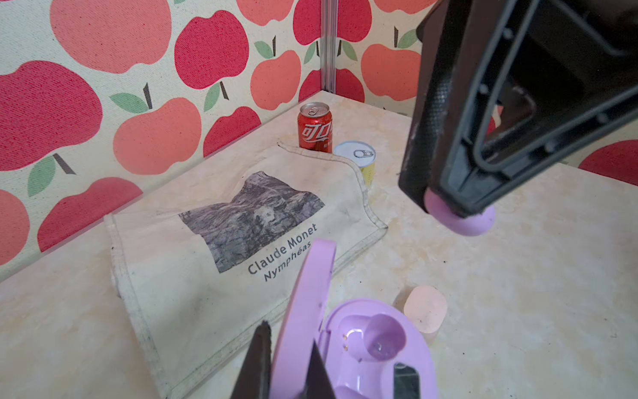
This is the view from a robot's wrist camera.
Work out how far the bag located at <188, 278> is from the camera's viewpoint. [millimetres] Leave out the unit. 308
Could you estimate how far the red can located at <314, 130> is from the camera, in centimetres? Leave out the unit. 51.3
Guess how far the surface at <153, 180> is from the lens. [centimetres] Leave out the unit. 57.3
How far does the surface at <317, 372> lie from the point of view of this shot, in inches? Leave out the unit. 3.0
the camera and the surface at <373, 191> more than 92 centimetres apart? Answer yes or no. No
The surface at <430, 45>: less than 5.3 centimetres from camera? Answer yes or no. No
